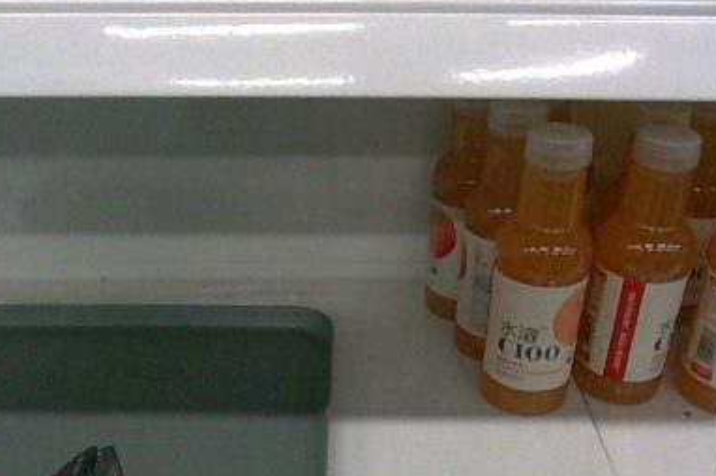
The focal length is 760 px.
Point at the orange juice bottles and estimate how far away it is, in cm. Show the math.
Pixel: (638, 272)
Edges: (618, 403), (668, 123)
Span in the image = √((668 - 618)² + (403 - 123)²) = 284 px
True span ≈ 19.6 cm
Distance from the camera = focal length · true span / span in the image = 760 · 19.6 / 284 = 52.5 cm
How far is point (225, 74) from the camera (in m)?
0.252
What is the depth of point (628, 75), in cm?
25.9
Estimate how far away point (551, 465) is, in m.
0.482
